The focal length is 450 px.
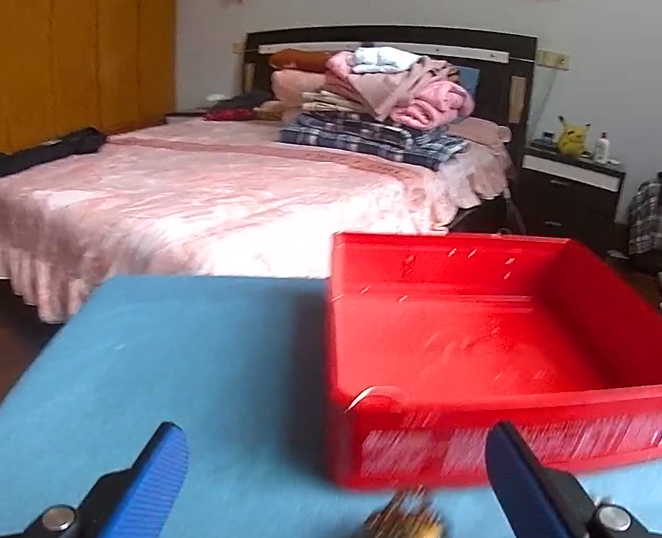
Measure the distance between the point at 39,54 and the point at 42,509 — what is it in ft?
10.71

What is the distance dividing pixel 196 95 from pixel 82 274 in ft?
9.85

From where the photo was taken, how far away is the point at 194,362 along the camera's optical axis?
13.04 inches

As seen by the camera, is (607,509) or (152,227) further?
(152,227)

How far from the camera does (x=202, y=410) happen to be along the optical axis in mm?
284

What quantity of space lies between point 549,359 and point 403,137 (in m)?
1.11

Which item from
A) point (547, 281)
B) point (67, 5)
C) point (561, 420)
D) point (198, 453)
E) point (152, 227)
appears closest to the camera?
point (561, 420)

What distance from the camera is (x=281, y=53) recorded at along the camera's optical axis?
1887 mm

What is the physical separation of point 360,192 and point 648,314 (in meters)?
0.79

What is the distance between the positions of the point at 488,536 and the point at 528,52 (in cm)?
239.7

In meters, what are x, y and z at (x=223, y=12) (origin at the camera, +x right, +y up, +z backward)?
(-0.819, 1.978, -2.968)

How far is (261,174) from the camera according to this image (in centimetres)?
109.3

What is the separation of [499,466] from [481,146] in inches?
78.91

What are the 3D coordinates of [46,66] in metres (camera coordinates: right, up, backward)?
(-1.956, 1.455, -2.421)

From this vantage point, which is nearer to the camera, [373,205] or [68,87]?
[373,205]

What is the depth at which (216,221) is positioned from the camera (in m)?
0.76

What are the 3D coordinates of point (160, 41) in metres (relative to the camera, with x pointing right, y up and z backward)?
(-1.393, 1.908, -3.176)

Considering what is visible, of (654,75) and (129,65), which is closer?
(654,75)

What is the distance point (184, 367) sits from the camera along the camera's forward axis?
32.5cm

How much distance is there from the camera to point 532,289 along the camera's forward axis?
0.42m

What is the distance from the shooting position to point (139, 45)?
3.03 metres

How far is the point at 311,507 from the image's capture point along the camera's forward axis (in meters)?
0.22

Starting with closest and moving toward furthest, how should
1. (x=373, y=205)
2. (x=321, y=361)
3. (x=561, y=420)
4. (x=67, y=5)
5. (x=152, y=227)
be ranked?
(x=561, y=420) → (x=321, y=361) → (x=152, y=227) → (x=373, y=205) → (x=67, y=5)
